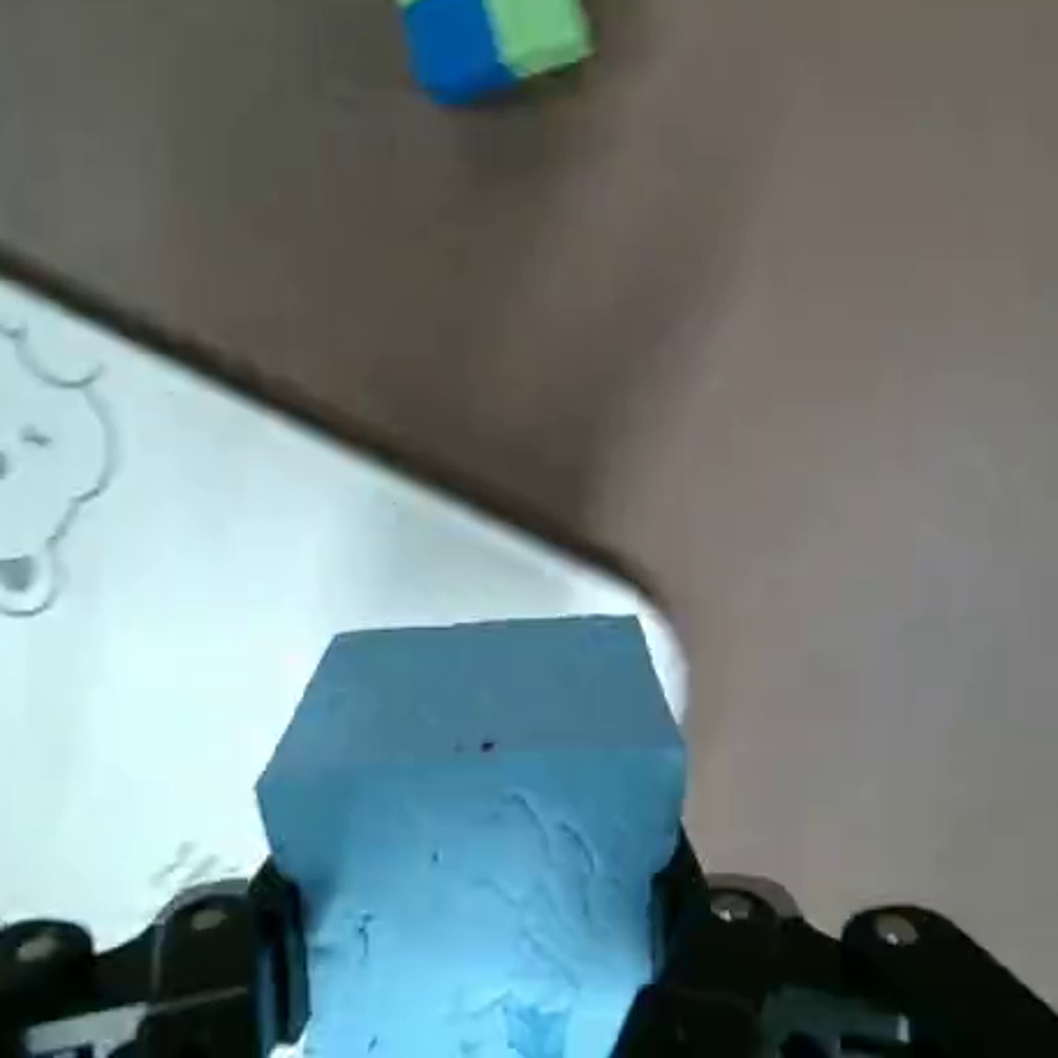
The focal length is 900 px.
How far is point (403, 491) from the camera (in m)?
0.251
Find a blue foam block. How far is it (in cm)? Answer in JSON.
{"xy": [468, 792], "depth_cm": 11.6}
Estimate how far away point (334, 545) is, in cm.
25.8
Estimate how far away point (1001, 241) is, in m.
0.216
